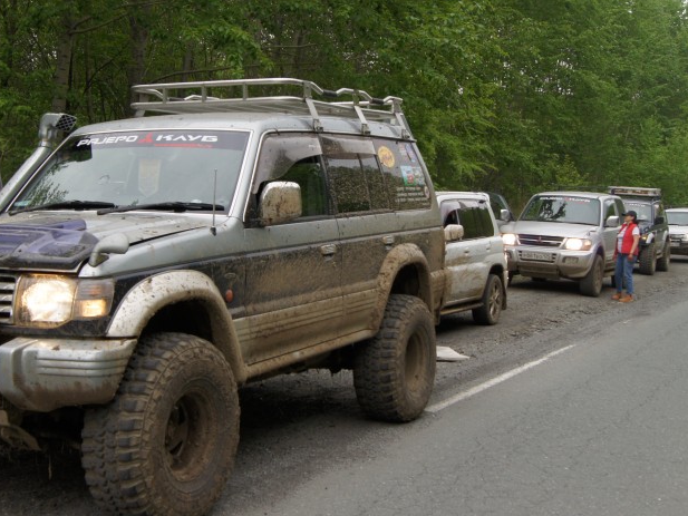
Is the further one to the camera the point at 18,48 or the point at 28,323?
the point at 18,48

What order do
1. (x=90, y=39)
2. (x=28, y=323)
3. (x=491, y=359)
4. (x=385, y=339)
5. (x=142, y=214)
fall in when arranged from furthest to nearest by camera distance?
1. (x=90, y=39)
2. (x=491, y=359)
3. (x=385, y=339)
4. (x=142, y=214)
5. (x=28, y=323)

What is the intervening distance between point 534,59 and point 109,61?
17.0 m

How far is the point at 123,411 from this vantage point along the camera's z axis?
13.5 feet

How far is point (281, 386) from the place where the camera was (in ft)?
26.0

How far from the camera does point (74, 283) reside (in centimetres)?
407

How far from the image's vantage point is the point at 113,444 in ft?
13.4

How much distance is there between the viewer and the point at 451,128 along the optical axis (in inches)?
831

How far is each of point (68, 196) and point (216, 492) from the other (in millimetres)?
2103

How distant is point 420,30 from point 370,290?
9.91 meters

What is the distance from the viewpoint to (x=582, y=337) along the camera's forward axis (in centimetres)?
1183

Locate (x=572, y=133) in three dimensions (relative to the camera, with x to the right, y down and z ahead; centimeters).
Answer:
(829, -454, 3262)

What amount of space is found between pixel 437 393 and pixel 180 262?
3863mm

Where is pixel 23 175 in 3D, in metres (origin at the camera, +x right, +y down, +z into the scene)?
(-2.10, -0.54, 5.78)

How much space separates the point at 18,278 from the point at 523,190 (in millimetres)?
31118

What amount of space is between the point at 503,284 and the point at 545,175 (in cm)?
1882

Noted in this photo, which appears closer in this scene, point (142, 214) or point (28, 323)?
point (28, 323)

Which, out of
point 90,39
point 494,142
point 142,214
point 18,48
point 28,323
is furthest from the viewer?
point 494,142

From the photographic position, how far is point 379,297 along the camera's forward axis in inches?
251

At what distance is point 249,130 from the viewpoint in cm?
551

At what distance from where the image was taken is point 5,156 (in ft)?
43.1

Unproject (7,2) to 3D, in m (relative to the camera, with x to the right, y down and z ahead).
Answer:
(-5.97, -4.53, 15.57)
